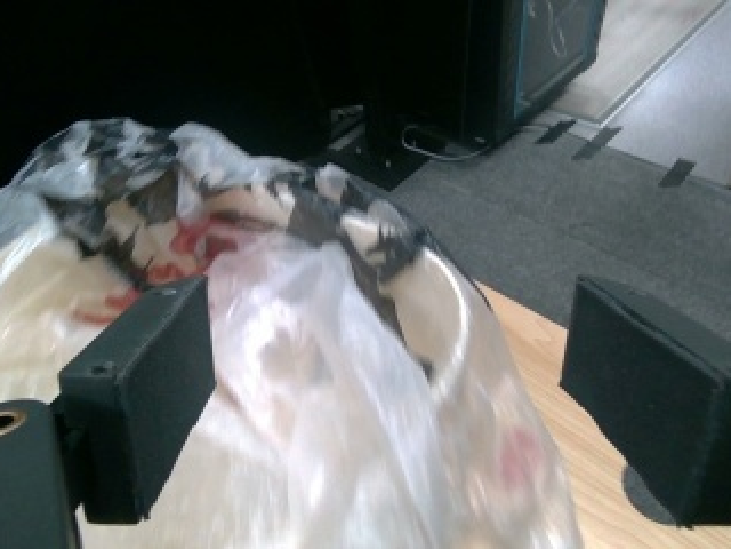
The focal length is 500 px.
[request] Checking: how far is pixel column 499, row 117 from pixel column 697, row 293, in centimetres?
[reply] 72.8cm
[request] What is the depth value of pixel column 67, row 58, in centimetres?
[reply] 108.1cm
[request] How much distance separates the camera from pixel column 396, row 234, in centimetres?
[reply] 15.5cm
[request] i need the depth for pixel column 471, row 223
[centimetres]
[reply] 149.7cm
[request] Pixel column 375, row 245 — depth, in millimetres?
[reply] 161mm
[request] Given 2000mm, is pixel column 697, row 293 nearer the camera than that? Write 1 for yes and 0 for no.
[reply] 1
